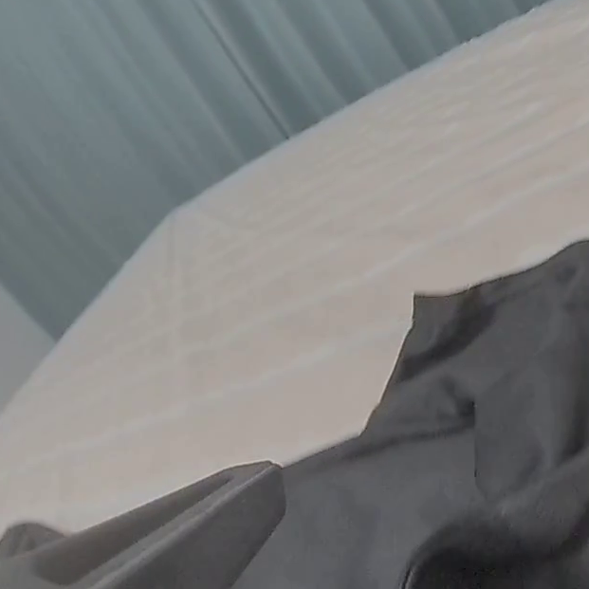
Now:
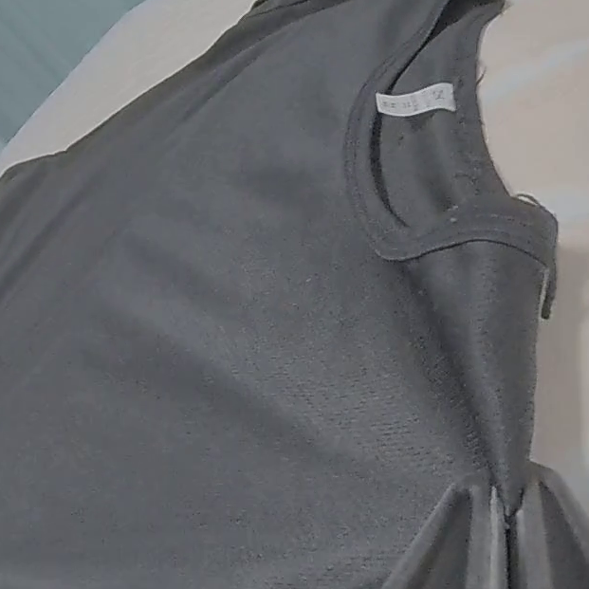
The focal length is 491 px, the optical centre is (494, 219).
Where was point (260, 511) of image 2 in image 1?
out of view
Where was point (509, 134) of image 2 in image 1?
out of view
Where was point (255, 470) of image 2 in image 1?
out of view
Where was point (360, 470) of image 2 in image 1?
out of view
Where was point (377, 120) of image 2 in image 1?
out of view
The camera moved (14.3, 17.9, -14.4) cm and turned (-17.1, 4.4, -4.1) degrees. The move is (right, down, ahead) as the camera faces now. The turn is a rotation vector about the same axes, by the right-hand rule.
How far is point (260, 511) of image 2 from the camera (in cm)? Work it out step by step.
Same point in image 1: out of view, so can't triangulate
Estimated depth ≈ 10.3 cm
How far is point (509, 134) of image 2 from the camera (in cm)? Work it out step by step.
Same point in image 1: out of view, so can't triangulate
Estimated depth ≈ 16.9 cm
